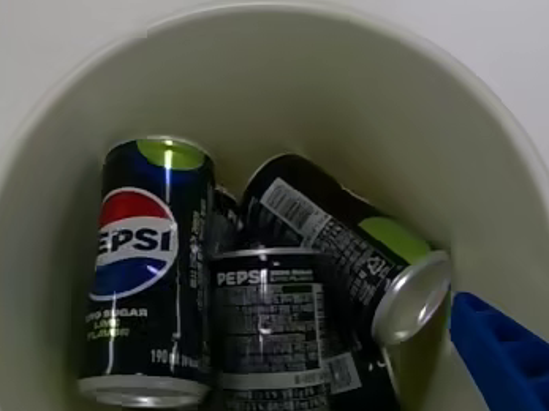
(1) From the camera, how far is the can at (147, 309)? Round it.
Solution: 9 in
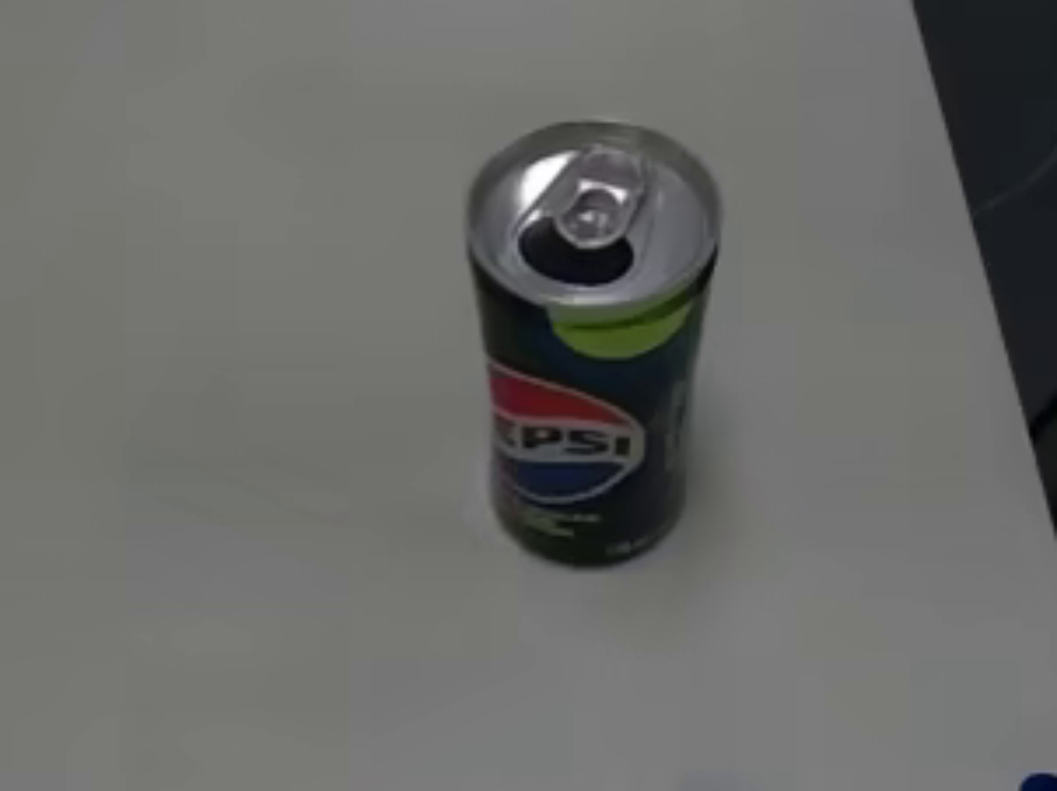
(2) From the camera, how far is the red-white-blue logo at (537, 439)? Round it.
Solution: 12 in
